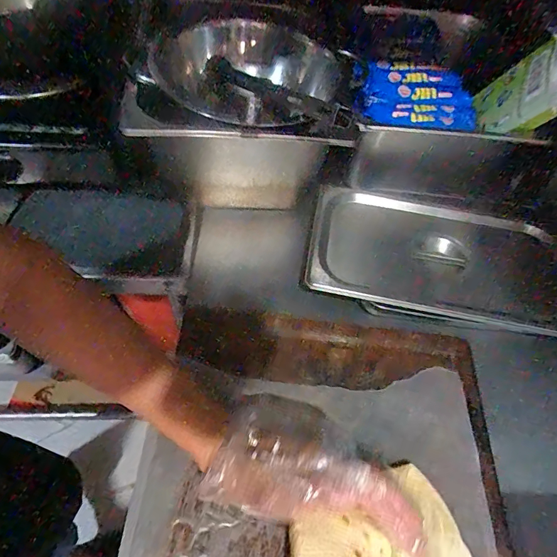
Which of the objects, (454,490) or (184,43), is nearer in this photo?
(454,490)

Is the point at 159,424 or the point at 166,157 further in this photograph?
the point at 166,157

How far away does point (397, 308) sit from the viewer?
455 millimetres

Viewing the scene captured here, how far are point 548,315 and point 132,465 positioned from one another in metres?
1.04

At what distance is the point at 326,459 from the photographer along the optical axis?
0.28 m

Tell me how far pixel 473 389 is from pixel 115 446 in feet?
3.29

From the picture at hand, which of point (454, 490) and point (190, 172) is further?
point (190, 172)

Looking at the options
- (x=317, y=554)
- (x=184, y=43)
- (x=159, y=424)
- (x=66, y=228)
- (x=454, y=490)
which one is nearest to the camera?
(x=317, y=554)

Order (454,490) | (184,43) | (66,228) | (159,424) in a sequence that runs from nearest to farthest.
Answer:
(159,424) → (454,490) → (184,43) → (66,228)

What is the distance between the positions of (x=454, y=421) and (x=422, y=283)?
0.629 ft

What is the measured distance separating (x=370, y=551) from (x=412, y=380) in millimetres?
158

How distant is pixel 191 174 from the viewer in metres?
0.53

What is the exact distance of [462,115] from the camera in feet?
1.78

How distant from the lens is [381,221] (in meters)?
0.54

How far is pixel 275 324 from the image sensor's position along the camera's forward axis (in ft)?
1.42

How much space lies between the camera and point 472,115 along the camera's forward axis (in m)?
0.55

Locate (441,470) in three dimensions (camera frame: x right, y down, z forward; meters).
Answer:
(0.145, 0.170, 0.369)

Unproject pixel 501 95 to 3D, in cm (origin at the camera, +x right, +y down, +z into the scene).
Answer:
(28.3, -23.3, 52.0)

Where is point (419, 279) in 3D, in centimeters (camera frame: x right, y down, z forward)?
(17.9, 0.1, 52.3)

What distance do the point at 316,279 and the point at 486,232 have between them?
23.8 centimetres

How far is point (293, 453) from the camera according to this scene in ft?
0.95

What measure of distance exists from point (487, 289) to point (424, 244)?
9.1 centimetres

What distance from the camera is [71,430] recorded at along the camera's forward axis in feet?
3.62
